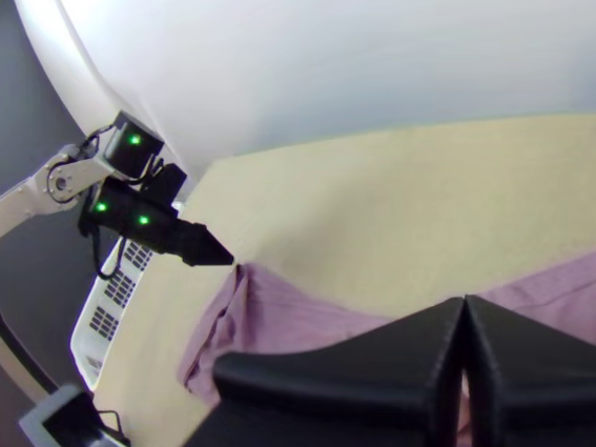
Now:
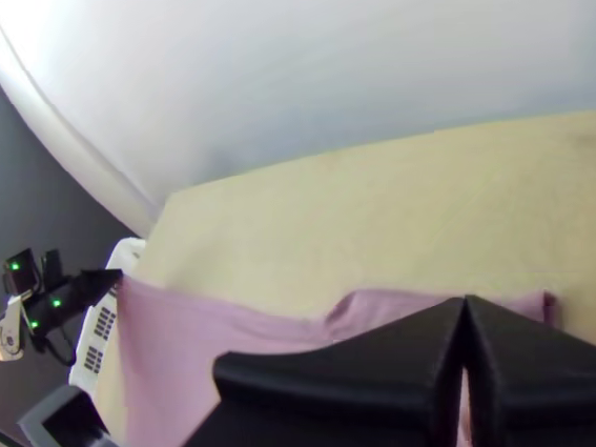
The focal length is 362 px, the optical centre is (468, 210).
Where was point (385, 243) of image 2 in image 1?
[466, 189]
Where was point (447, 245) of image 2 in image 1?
[516, 189]
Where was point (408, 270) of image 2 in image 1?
[488, 205]
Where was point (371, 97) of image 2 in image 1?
[437, 91]
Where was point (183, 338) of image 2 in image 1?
[250, 273]
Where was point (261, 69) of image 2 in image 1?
[342, 56]
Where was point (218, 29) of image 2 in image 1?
[310, 15]
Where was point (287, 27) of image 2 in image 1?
[378, 25]
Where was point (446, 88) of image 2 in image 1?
[499, 91]
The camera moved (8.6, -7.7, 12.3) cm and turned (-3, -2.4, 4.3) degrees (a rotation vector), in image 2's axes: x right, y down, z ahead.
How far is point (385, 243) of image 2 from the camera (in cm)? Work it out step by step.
Same point in image 1: (466, 189)
Lens distortion: small
With the camera's turn undone = (466, 189) rotated by (3, 2.4, -4.3) degrees = (479, 170)
Parallax in x = 479 - 385 = 94 px
Pixels from centre = 479 - 468 = 11 px
Depth = (focal length · move right - pixels from centre · move ahead) / parallax = (362 · 8.6 - 11 · 12.3) / 94 = (3113.2 - 135.3) / 94 = 2977.9 / 94 = 31.7 cm
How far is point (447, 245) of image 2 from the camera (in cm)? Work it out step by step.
Same point in image 1: (516, 189)
Lens distortion: small
With the camera's turn undone = (516, 189) rotated by (3, 2.4, -4.3) degrees = (529, 166)
Parallax in x = 529 - 447 = 82 px
Pixels from centre = 529 - 468 = 61 px
Depth = (focal length · move right - pixels from centre · move ahead) / parallax = (362 · 8.6 - 61 · 12.3) / 82 = (3113.2 - 750.3) / 82 = 2362.9 / 82 = 28.8 cm
